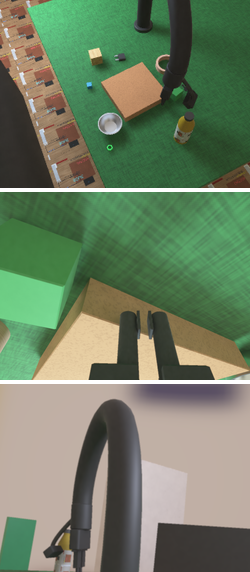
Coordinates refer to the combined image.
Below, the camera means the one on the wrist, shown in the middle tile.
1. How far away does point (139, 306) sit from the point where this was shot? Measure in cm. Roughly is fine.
Maybe 13 cm.
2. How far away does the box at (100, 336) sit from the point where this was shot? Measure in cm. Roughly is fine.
Maybe 11 cm.
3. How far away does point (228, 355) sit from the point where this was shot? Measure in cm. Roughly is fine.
Maybe 16 cm.
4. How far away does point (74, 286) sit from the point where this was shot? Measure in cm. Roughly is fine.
Maybe 13 cm.
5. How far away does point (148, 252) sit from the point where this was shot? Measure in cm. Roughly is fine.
Maybe 10 cm.
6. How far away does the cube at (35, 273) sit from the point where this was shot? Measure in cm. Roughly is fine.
Maybe 7 cm.
